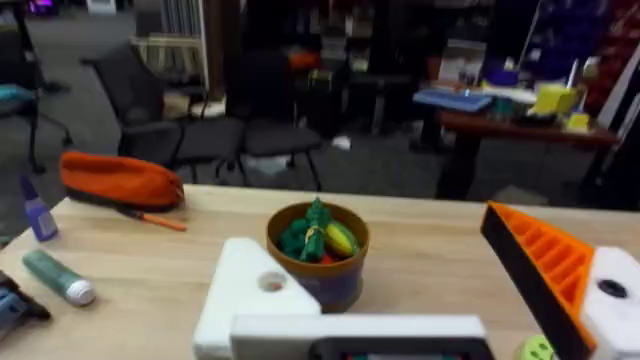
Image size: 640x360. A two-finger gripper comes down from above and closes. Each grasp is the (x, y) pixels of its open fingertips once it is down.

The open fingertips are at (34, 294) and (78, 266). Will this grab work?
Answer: Yes

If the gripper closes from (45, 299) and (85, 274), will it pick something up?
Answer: Yes

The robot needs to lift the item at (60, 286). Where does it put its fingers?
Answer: [[39, 291], [75, 270]]

